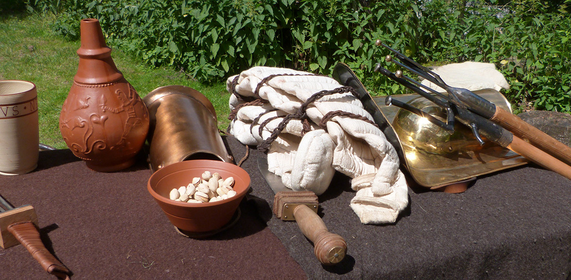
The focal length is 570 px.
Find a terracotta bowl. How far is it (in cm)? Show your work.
Location: (197, 210)
Edge pixels: (149, 191), (245, 195)
Size in pixels = √((245 − 149)² + (195 − 191)²) = 96 px
Actual size ≈ 15.3 cm
Depth = focal length × actual size / size in pixels = 570 × 15.3 / 96 = 90.8 cm
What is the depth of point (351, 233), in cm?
95.4
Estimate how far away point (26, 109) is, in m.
1.038
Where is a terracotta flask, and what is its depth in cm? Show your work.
Location: (101, 108)
Edge pixels: (88, 19), (112, 170)
Size in pixels = √((112 − 88)² + (170 − 19)²) = 153 px
Actual size ≈ 28.1 cm
Depth = focal length × actual size / size in pixels = 570 × 28.1 / 153 = 104.7 cm
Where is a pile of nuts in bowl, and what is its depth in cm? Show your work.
Location: (205, 189)
Edge pixels: (169, 195), (233, 184)
Size in pixels = √((233 − 169)² + (195 − 184)²) = 65 px
Actual size ≈ 10.6 cm
Depth = focal length × actual size / size in pixels = 570 × 10.6 / 65 = 93.0 cm
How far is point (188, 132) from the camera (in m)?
1.098
